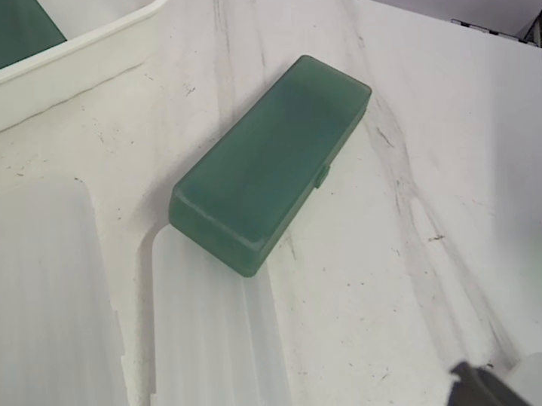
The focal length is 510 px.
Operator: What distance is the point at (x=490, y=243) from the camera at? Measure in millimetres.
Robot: It's 400 millimetres away.
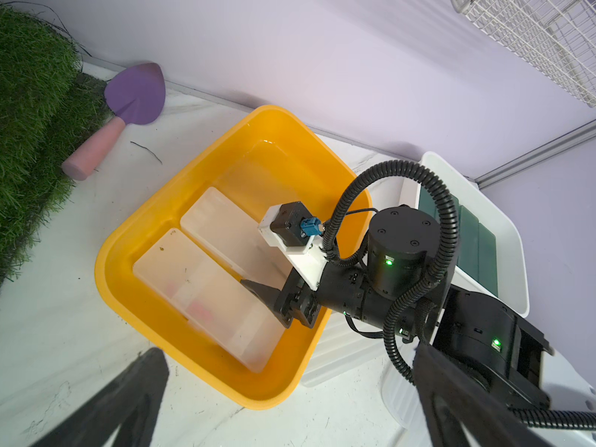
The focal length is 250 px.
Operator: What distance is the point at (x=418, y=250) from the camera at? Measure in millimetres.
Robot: It's 195 millimetres away.
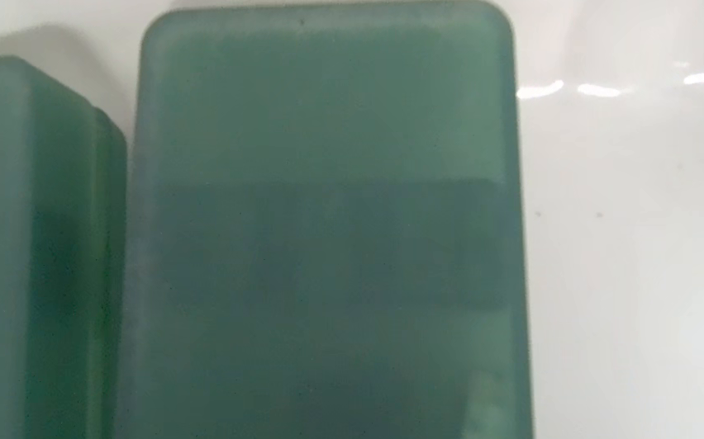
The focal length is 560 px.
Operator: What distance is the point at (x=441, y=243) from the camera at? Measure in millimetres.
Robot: It's 90 millimetres away.
